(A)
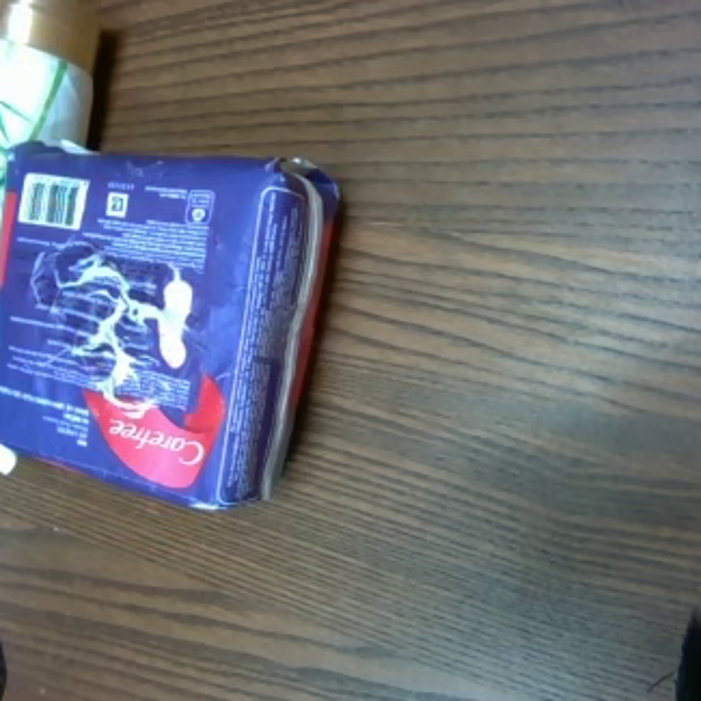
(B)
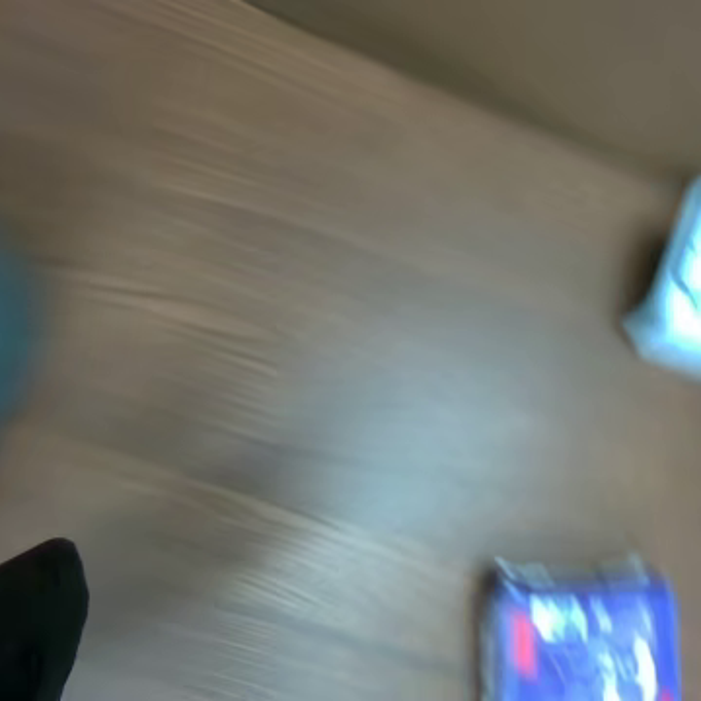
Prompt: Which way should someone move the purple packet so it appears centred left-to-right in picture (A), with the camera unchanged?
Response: right

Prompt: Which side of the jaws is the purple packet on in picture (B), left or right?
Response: right

